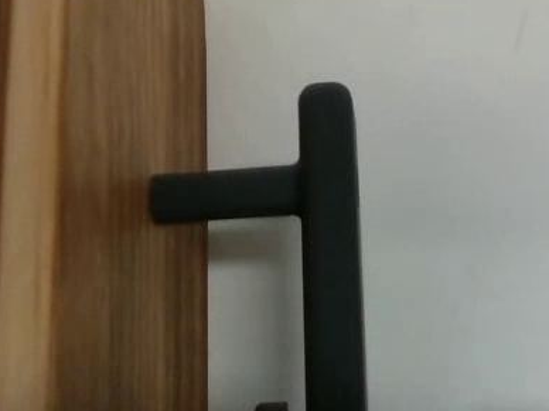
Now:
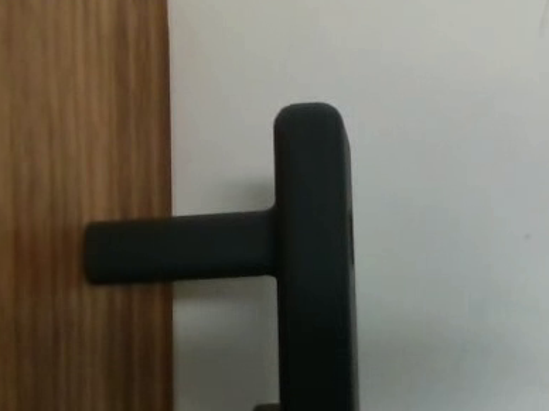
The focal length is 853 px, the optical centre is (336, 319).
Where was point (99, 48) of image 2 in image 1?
[161, 46]
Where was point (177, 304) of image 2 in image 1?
[208, 263]
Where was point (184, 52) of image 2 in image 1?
[218, 62]
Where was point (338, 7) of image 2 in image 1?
[345, 28]
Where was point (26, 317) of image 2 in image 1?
[114, 231]
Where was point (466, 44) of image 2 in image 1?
[448, 58]
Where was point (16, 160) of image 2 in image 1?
[110, 114]
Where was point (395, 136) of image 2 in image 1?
[390, 129]
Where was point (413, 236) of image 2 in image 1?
[404, 209]
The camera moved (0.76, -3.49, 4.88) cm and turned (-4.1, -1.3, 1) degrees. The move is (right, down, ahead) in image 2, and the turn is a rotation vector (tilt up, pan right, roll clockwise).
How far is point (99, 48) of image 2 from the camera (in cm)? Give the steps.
Same point in image 1: (161, 46)
Lens distortion: small
Corrected for the turn = (161, 46) rotated by (4.1, 1.3, -1) degrees = (171, -19)
Parallax in x = 171 - 99 = 72 px
Pixels from centre = 171 - 336 = -165 px
Depth = (focal length × move right - pixels from centre × move ahead) / parallax = (853 × 0.76 - (-165) × 4.88) / 72 = (648.28 - (-805.2)) / 72 = 1453.48 / 72 = 20.2 cm
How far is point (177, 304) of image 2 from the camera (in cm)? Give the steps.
Same point in image 1: (208, 263)
Lens distortion: small
Corrected for the turn = (208, 263) rotated by (4.1, 1.3, -1) degrees = (225, 204)
Parallax in y = 204 - 304 = -100 px
Pixels from centre = 204 - 319 = -115 px
Depth = (focal length × move down - pixels from centre × move ahead) / parallax = (853 × (-3.49) - (-115) × 4.88) / (-100) = (-2976.97 - (-561.2)) / (-100) = -2415.77 / (-100) = 24.2 cm
